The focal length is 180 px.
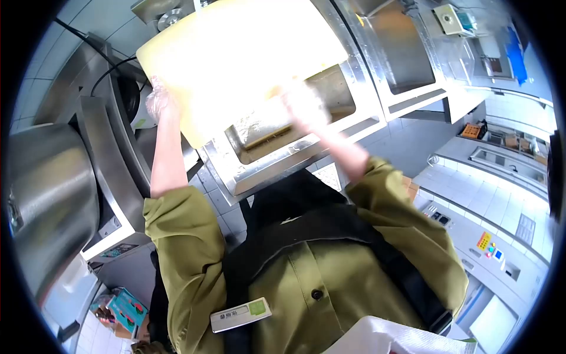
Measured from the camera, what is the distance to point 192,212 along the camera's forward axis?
0.244 meters

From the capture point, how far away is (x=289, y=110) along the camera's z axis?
344 mm

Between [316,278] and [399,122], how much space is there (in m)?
1.719

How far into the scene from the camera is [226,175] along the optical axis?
0.428 m

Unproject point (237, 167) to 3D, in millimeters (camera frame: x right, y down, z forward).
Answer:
(-117, -25, 434)

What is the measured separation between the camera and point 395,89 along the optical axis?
0.754 m

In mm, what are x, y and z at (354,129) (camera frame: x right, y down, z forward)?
(184, -129, 450)

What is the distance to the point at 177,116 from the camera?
0.970 feet

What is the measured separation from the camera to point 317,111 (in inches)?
13.75

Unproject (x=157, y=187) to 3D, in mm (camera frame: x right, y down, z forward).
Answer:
(-196, 14, 230)

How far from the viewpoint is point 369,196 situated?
29.3cm

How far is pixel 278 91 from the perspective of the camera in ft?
1.140

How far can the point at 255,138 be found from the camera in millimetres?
698
